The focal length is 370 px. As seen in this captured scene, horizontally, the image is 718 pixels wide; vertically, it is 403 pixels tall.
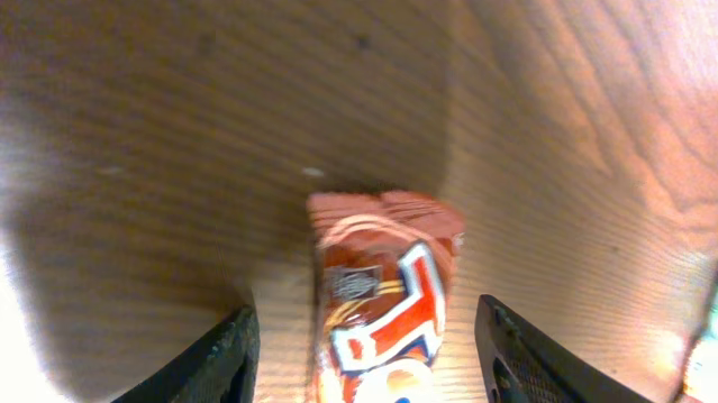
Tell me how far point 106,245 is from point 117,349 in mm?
26

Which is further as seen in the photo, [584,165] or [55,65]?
[584,165]

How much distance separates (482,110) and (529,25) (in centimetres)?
3.6

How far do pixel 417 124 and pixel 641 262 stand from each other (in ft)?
0.753

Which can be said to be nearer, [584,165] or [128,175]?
[128,175]

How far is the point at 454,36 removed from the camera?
112 millimetres

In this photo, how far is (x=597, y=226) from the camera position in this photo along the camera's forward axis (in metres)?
0.198

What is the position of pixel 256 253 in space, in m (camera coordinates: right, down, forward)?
(-0.027, 0.013, 0.095)

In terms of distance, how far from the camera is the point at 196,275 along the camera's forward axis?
3.46 inches

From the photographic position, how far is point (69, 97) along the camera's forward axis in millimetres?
67

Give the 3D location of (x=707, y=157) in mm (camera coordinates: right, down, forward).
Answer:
(254, -32, 265)

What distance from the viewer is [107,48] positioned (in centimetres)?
6.8

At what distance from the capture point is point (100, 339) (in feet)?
0.263

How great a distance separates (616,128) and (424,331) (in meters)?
0.158

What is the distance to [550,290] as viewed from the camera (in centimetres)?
18.8

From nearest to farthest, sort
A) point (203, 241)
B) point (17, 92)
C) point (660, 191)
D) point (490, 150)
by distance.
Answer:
point (17, 92) < point (203, 241) < point (490, 150) < point (660, 191)

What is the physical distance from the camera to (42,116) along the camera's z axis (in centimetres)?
6.6

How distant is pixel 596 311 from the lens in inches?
8.94

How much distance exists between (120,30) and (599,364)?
1.048ft

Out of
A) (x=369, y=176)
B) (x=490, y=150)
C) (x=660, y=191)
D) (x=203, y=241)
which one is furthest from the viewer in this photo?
(x=660, y=191)

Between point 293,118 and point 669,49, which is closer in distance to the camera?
point 293,118

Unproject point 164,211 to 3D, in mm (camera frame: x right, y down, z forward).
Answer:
(-43, 2, 81)

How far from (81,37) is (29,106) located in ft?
0.051
